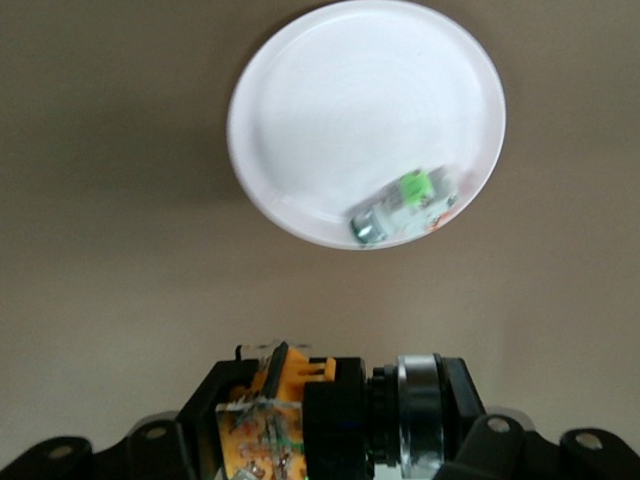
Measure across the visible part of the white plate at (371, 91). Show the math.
Physical size ≈ 18.3 cm
Edge pixels: (232, 160), (498, 79)
Size in pixels = √((498 - 232)² + (160 - 79)²) = 278 px
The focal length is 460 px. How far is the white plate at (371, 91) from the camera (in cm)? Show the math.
Depth = focal length × physical size / size in pixels = 460 × 18.3 / 278 = 30.3 cm
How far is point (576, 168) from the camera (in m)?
0.360
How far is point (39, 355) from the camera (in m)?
0.433
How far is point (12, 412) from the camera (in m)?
0.482
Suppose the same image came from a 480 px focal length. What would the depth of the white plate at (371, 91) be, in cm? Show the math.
Depth = focal length × physical size / size in pixels = 480 × 18.3 / 278 = 31.6 cm
